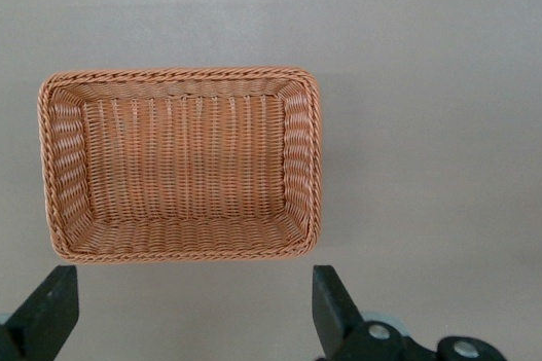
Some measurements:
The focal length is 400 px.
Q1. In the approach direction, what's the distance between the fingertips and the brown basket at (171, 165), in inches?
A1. 15.1

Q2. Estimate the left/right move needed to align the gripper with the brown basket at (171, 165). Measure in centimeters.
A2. left by 5.9

